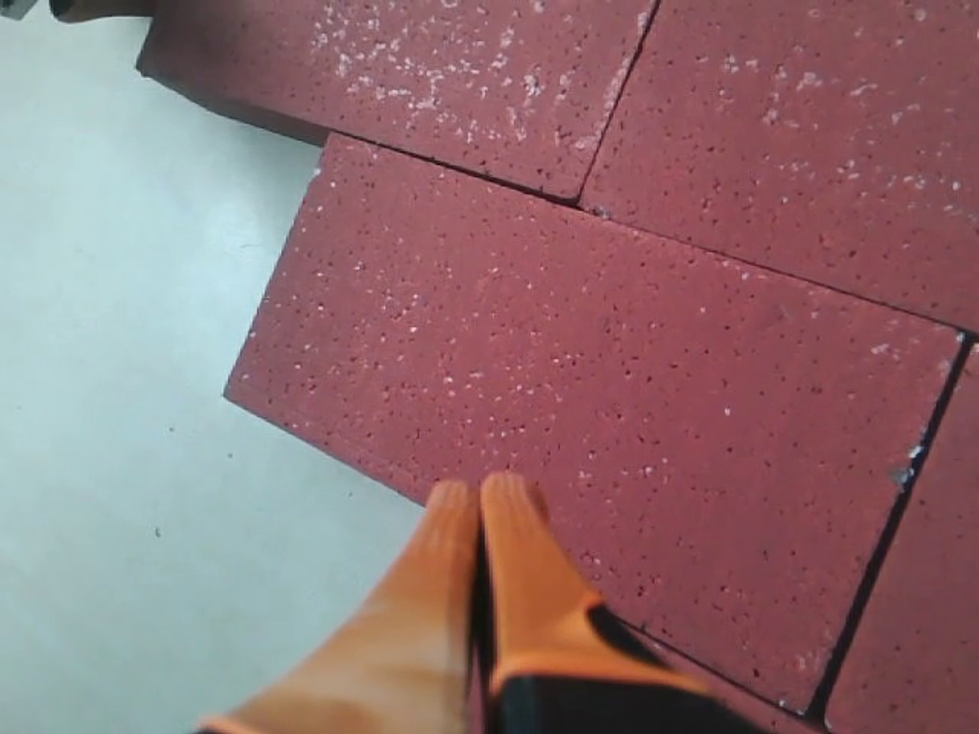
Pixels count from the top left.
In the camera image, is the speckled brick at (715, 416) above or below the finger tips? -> Above.
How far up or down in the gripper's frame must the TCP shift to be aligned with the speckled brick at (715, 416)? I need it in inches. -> 1.4 inches down.
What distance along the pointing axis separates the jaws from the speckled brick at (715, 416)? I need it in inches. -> 4.5 inches.
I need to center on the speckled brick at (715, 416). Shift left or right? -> Right.
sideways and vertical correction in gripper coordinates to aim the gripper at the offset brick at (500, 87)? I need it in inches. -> 0.3 inches right, 2.3 inches up.
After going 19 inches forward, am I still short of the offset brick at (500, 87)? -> No.
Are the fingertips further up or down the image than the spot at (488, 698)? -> Up.
